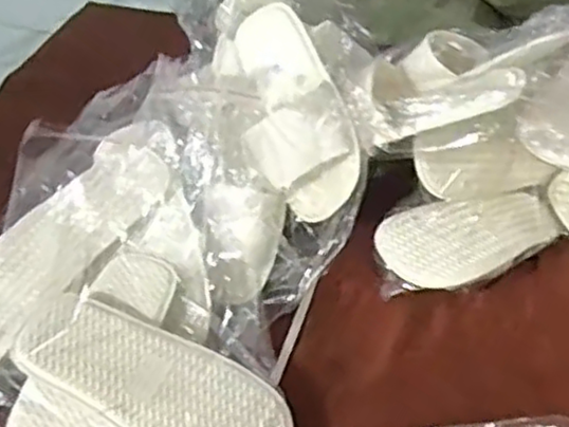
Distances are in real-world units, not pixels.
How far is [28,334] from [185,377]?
0.135m

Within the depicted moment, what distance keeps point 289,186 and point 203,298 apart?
0.448 ft

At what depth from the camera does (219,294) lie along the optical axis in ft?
2.250

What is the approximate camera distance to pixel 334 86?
0.753 metres

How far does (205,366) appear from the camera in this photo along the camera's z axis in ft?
2.111

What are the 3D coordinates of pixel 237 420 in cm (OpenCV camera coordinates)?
(-3.8, 17.2, 62.4)

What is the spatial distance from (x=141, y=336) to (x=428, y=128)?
329 millimetres

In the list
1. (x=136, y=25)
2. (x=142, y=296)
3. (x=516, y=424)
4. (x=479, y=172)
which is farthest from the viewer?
(x=136, y=25)

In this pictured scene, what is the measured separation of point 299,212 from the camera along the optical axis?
733mm

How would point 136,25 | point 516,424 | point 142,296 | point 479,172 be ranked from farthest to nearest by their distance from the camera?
1. point 136,25
2. point 479,172
3. point 142,296
4. point 516,424

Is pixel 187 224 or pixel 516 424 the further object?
pixel 187 224

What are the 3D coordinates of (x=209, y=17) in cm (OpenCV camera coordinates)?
(-8.7, -23.4, 89.4)

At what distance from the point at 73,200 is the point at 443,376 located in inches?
15.61

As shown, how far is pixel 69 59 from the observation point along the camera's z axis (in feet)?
3.399

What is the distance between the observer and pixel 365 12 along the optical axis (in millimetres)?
1696

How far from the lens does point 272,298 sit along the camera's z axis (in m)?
0.730

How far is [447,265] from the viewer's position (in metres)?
0.697

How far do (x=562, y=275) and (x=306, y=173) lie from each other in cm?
28.7

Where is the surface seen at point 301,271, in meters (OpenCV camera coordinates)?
(0.018, 0.056, 0.724)

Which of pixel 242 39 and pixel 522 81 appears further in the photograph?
pixel 242 39

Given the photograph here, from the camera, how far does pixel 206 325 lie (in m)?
0.692

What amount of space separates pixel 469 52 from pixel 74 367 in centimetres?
52.7
